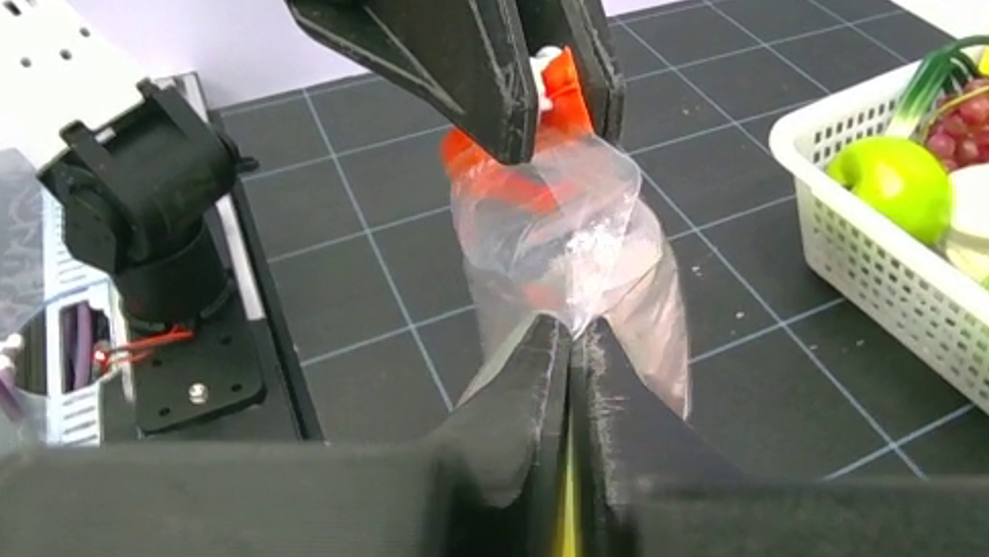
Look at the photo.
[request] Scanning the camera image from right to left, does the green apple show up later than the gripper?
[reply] no
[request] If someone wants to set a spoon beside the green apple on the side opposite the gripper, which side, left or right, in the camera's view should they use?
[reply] right
